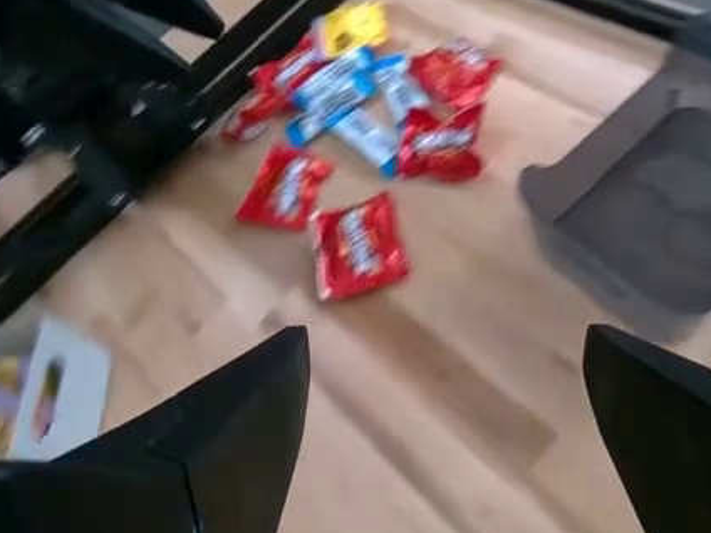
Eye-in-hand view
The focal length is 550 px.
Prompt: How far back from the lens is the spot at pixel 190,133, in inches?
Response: 22.2 in

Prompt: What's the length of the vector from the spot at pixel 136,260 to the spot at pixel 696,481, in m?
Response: 0.527 m

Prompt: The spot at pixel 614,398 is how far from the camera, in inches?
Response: 3.6 in

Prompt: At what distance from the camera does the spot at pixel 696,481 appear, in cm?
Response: 6.9 cm

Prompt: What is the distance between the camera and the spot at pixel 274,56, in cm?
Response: 59.3 cm

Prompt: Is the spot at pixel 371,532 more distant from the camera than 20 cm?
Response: Yes

